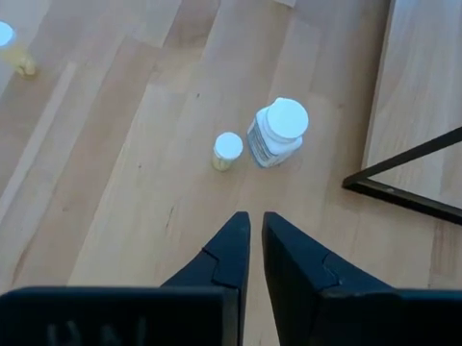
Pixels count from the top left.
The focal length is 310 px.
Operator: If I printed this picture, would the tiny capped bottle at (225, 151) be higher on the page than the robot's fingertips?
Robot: Yes.
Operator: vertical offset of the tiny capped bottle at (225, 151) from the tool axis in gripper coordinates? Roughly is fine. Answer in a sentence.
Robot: In the gripper frame, the vertical correction needed to align with the tiny capped bottle at (225, 151) is 1 inch down.
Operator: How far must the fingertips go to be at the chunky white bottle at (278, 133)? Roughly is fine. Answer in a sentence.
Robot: The chunky white bottle at (278, 133) is located 7 inches from the end effector's fingertips.
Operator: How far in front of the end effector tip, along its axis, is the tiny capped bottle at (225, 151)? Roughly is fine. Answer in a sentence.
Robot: The forward offset of the tiny capped bottle at (225, 151) from the gripper's fingertips along the tool axis is 7 inches.
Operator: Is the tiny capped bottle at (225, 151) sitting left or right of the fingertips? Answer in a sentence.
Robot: With respect to the fingers, the tiny capped bottle at (225, 151) is located on the left.
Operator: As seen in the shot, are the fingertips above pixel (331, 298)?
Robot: Yes.
